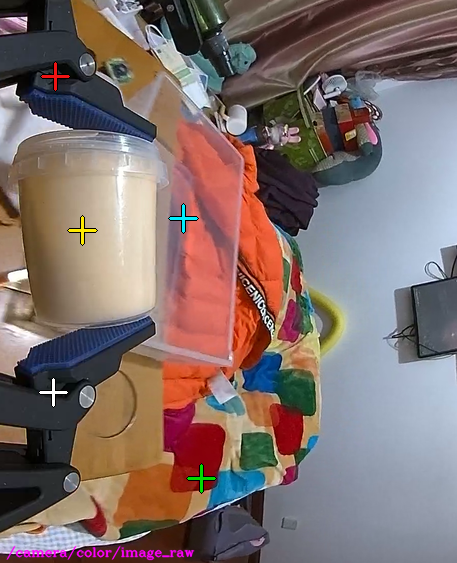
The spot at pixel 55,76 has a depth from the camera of 6cm.
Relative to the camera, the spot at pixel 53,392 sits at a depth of 7cm.
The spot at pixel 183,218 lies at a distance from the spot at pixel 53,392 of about 33cm.
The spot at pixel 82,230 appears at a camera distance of 9cm.
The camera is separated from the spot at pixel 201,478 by 53cm.
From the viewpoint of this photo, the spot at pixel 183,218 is 38cm away.
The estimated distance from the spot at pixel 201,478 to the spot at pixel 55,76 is 65cm.
